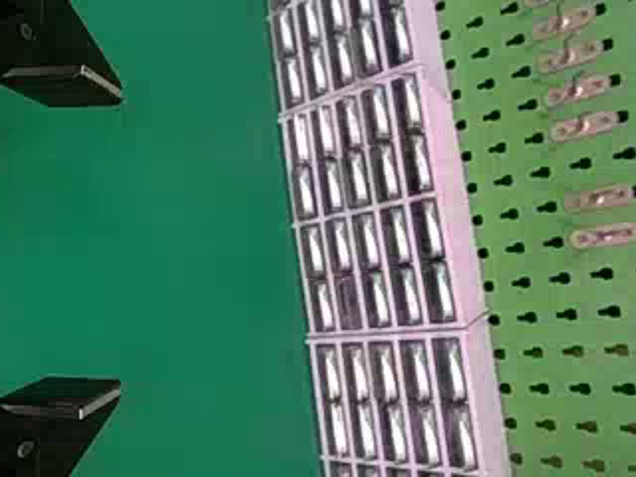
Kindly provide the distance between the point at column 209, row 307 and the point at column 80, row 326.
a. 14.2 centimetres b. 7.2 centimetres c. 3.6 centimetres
a
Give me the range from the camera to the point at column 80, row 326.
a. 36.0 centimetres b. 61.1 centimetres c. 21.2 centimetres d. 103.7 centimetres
a
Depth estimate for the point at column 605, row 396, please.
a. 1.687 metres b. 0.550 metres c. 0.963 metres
b
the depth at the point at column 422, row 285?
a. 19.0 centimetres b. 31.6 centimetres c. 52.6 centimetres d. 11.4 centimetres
c
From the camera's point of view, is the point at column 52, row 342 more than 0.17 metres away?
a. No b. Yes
b
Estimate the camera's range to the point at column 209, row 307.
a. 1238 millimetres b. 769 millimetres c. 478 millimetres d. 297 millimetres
c
